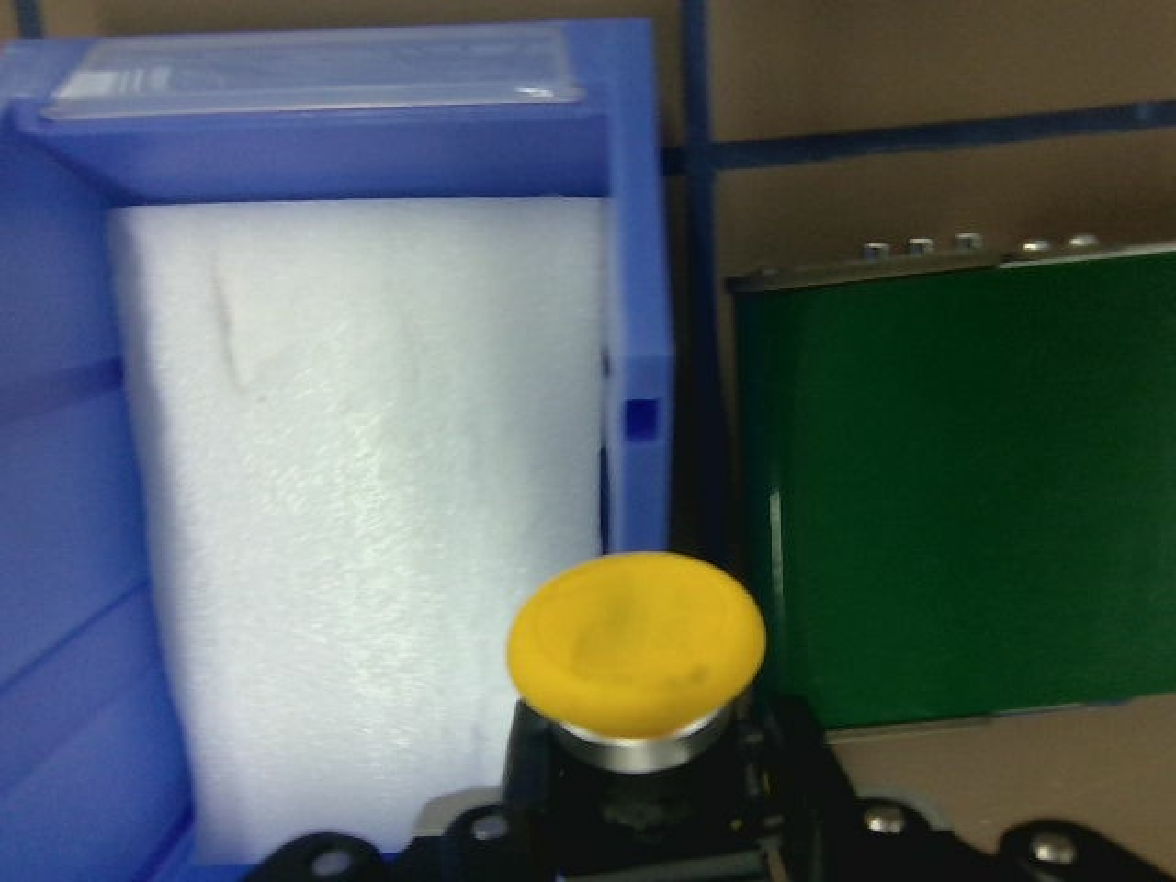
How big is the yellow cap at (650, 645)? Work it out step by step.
True size ≈ 4.4 cm
Opposite edges: (508, 645), (765, 645)
Size in the image = 765 - 508 = 257 px
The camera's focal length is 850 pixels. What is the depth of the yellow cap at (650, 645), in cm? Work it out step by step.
Depth = focal length × true size / size in the image = 850 × 4.4 / 257 = 14.6 cm
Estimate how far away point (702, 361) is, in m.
0.33
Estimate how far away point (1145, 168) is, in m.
0.32
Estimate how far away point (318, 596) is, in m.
0.32
